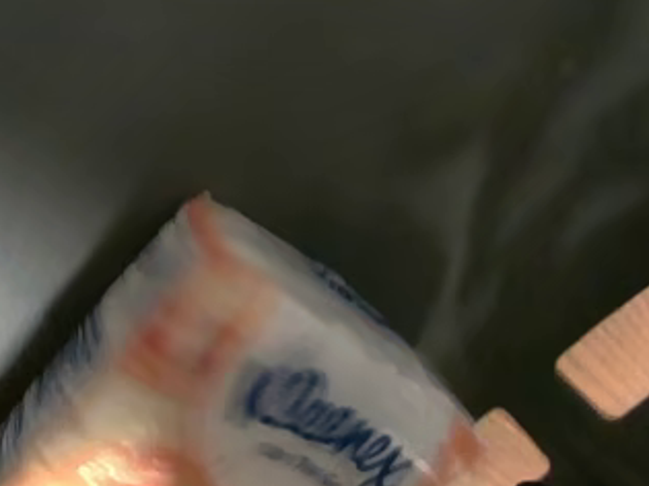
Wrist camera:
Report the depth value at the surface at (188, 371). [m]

Close to 0.078 meters.

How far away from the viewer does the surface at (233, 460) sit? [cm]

Approximately 7.9 centimeters.

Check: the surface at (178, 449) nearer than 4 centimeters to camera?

No

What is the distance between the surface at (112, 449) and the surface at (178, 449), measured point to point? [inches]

They're about 0.3 inches apart.

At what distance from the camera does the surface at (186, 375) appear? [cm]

About 7.8 centimeters from the camera.

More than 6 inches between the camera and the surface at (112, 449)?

No

